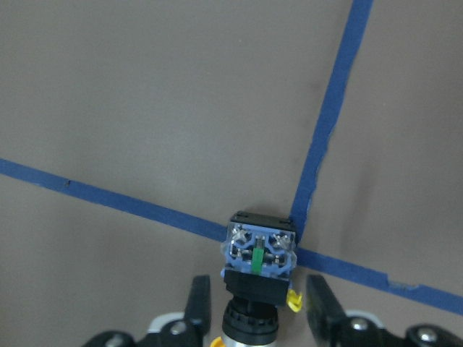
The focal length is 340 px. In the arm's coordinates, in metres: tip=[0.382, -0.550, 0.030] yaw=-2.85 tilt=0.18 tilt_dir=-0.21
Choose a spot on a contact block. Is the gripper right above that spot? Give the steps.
Contact block: pixel (259, 254)
Where the gripper would land: (258, 294)
Error right in the picture ≈ 0.001 m
Error up in the picture ≈ 0.021 m
Picture right, in the arm's axes = (cos(yaw), sin(yaw)) = (cos(-2.85), sin(-2.85)) = (-0.958, -0.287)
Picture up, in the arm's axes = (-sin(yaw), cos(yaw)) = (0.287, -0.958)
Move = error right * picture right + error up * picture up = 0.001 * (-0.958, -0.287) + 0.021 * (0.287, -0.958) = (0.005, -0.020) m
New position = tip + move = (0.382, -0.550) + (0.005, -0.020) = (0.387, -0.570) m
Distance to move = sqrt(0.005^2 + (-0.020)^2) = 0.021 m
Lined up (within 0.02 m)? 0.021 >= 0.02, so no
